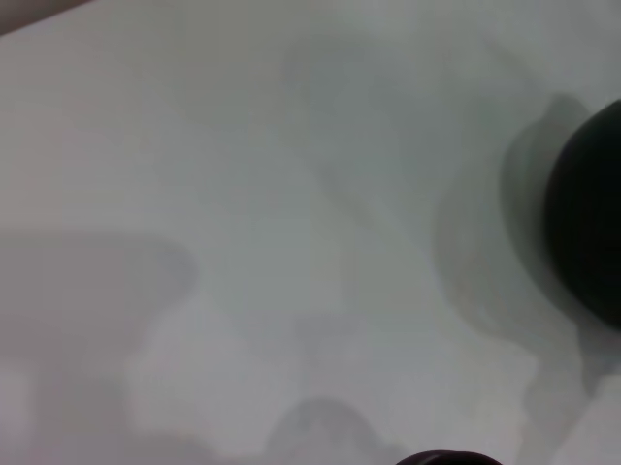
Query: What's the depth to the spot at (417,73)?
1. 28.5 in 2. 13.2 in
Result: 2.
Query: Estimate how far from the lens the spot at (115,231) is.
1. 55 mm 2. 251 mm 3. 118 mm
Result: 2.
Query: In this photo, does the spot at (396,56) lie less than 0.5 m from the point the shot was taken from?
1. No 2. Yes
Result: 2.
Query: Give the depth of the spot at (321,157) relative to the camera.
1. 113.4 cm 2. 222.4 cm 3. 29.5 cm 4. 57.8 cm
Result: 3.
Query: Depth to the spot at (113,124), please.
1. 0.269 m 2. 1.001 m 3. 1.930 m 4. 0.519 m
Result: 1.
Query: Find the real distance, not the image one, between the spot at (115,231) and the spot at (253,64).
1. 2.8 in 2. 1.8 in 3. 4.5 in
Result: 3.
